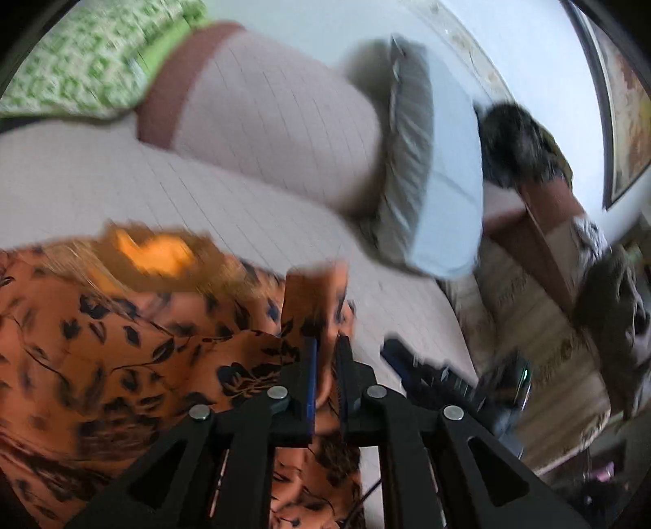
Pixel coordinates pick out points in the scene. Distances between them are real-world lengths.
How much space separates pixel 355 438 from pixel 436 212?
1.524 feet

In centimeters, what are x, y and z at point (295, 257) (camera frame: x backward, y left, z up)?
(-38.7, 4.6, 3.4)

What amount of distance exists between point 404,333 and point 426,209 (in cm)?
23.9

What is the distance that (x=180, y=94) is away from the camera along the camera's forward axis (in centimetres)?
26.0

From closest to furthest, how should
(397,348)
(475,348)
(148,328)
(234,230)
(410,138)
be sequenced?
(148,328)
(397,348)
(234,230)
(410,138)
(475,348)

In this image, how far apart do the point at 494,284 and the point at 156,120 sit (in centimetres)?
93.6

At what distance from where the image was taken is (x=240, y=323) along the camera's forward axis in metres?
0.250

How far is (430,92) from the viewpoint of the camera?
14.75 inches

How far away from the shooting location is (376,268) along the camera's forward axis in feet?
1.674

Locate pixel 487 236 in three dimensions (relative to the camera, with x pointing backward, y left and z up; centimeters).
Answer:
(-72.6, -55.9, 14.9)

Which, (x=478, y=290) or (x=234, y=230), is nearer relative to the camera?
(x=234, y=230)

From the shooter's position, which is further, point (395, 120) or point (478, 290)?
point (478, 290)

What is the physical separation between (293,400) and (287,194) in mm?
435

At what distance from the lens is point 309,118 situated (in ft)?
1.204

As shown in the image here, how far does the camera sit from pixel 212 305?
0.773 feet

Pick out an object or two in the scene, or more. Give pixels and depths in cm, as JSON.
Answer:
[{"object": "orange floral garment", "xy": [134, 358], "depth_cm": 15.5}, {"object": "pink quilted bed", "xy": [244, 220], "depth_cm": 36.2}]

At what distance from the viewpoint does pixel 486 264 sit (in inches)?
27.46

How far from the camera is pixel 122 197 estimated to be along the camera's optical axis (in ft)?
0.787
